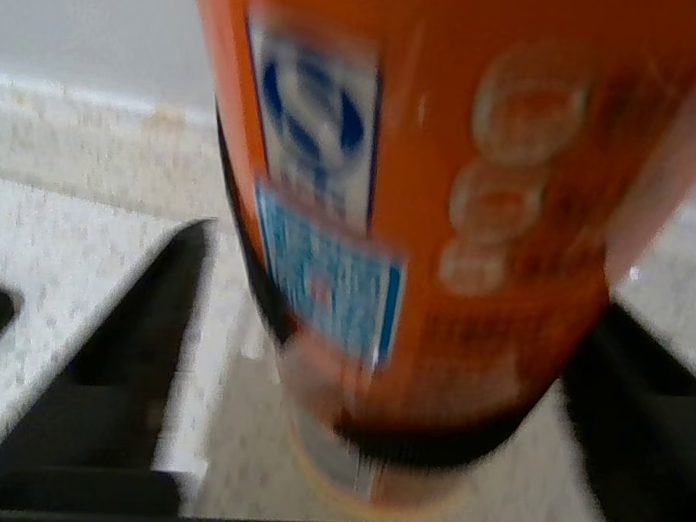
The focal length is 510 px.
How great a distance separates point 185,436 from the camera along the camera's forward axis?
14.9 cm

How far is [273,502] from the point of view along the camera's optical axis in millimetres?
139

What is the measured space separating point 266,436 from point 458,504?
0.188 feet

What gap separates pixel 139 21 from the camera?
196 millimetres

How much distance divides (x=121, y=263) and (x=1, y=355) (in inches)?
1.92

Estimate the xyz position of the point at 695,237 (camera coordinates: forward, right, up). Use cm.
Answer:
(18.3, 12.1, 0.8)

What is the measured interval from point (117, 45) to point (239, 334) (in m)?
0.133

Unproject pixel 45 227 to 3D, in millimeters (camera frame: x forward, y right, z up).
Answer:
(192, -118, 13)

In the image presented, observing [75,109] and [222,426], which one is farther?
[75,109]

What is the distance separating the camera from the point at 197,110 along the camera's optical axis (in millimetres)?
212

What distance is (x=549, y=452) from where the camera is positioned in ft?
0.491

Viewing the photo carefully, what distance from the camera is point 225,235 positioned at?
19.5 centimetres

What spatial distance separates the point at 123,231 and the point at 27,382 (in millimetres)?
65

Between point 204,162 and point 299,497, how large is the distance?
0.457 feet

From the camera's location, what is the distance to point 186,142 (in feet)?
0.715

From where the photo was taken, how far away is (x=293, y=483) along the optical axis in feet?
0.469

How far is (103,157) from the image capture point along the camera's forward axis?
0.706 feet

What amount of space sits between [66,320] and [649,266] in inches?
8.09

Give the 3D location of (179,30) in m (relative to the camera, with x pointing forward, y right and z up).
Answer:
(0.194, -0.066, 0.090)

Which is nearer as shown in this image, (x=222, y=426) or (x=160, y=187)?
(x=222, y=426)
